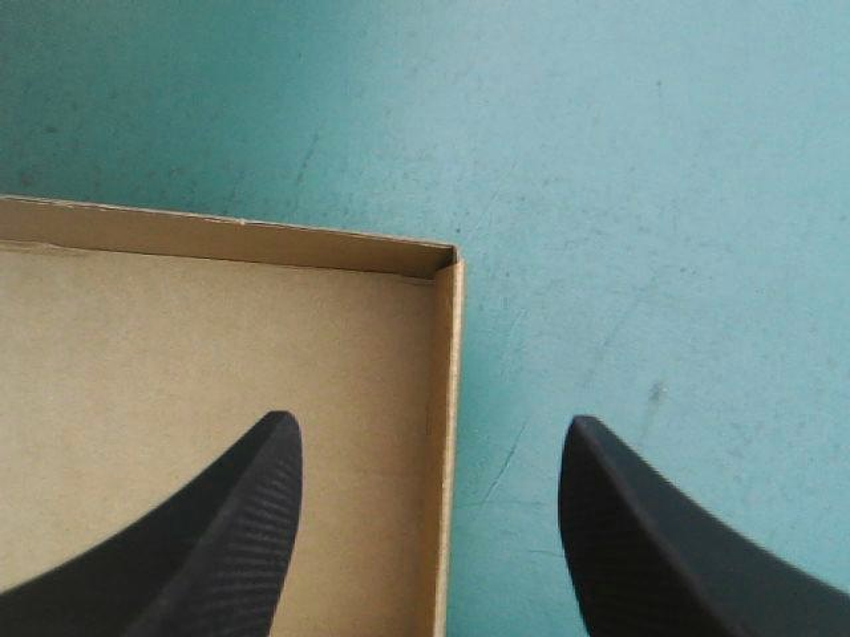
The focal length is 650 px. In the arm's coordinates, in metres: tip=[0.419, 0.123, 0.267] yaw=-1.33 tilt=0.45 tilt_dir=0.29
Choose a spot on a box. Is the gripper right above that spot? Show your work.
Box: at (157, 331)
Where the gripper would land: (432, 395)
Gap right in the image ~ -0.128 m
Gap up in the image ~ 0.026 m
Image right, in the arm's axes = (cos(yaw), sin(yaw)) = (cos(-1.33), sin(-1.33)) = (0.238, -0.971)
Image up, in the arm's axes = (-sin(yaw), cos(yaw)) = (0.971, 0.238)
Move = gap right * image right + gap up * image up = -0.128 * (0.238, -0.971) + 0.026 * (0.971, 0.238) = (-0.005, 0.130) m
Goal = tip + move = (0.419, 0.123) + (-0.005, 0.130) = (0.414, 0.253) m
Length of the move = sqrt((-0.005)**2 + 0.130**2) = 0.130 m
Lined up (within 0.02 m)? 0.130 >= 0.02, so no
